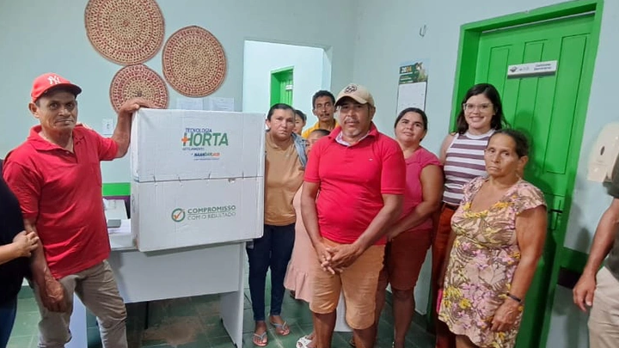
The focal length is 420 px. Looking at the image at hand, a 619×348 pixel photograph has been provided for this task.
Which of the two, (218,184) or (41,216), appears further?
(218,184)

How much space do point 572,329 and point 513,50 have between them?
1.48 metres

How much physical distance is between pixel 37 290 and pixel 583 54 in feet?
8.66

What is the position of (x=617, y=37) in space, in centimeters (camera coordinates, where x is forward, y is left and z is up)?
(201, -126, 56)

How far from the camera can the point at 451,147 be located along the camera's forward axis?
2473mm

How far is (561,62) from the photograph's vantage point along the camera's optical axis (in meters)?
2.33

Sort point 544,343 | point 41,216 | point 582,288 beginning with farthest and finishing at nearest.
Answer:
point 544,343, point 582,288, point 41,216

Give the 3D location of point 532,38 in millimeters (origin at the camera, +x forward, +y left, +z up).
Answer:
(2470, -1145, 709)

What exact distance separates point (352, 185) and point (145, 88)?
6.61ft

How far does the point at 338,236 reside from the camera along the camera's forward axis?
6.69 ft

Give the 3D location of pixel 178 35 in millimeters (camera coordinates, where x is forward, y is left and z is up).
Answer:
(3250, 1046, 1079)

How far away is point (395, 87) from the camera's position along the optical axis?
11.1 ft

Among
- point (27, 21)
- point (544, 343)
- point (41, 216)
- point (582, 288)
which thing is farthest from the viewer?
point (27, 21)

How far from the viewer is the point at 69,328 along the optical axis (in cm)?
185

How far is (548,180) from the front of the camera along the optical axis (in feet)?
7.78

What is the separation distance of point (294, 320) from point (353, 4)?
2.68 meters

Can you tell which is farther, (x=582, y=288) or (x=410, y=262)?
(x=410, y=262)

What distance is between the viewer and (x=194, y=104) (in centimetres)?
336

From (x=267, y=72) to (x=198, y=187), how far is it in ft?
11.7

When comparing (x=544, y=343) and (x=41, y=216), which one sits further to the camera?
(x=544, y=343)

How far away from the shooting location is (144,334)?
2581mm

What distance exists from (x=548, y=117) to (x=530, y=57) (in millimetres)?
343

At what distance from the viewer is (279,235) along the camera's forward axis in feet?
8.60
